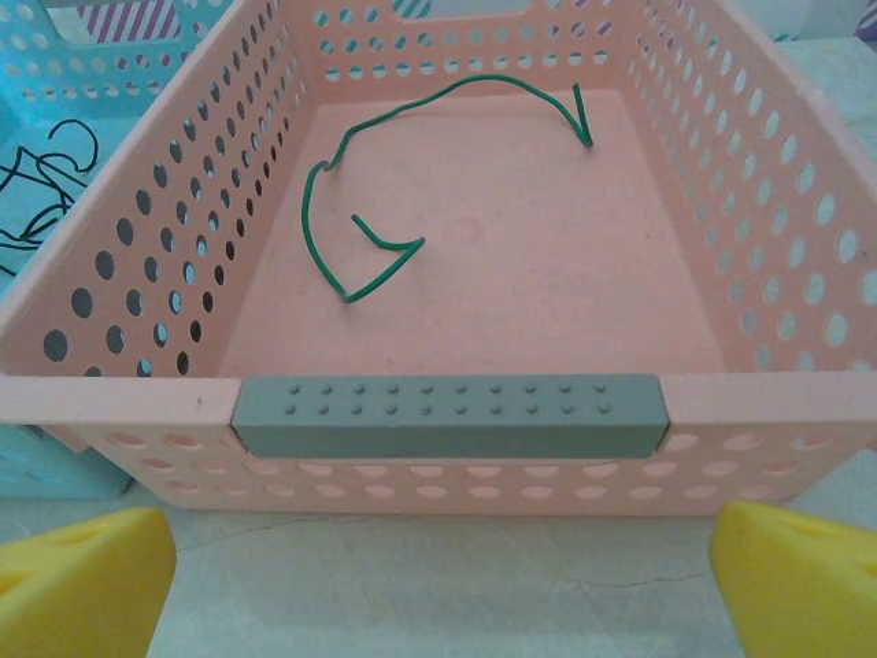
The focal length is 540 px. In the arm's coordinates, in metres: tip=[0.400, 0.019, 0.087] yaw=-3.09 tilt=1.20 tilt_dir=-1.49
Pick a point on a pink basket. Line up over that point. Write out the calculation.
Pink basket: at (139, 398)
Going straight down, the gripper lands at: (460, 640)
Offset right in the picture ≈ -0.058 m
Offset up in the picture ≈ 0.023 m
Picture right, in the arm's axes = (cos(yaw), sin(yaw)) = (cos(-3.09), sin(-3.09)) = (-0.999, -0.052)
Picture up, in the arm's axes = (-sin(yaw), cos(yaw)) = (0.052, -0.999)
Move = offset right × picture right + offset up × picture up = -0.058 × (-0.999, -0.052) + 0.023 × (0.052, -0.999) = (0.059, -0.020) m
New position = tip + move = (0.400, 0.019) + (0.059, -0.020) = (0.459, -0.001) m
Distance to move = √(0.059² + (-0.020)²) = 0.062 m
Lined up to begin with (within 0.02 m)? 0.062 ≥ 0.02, so no
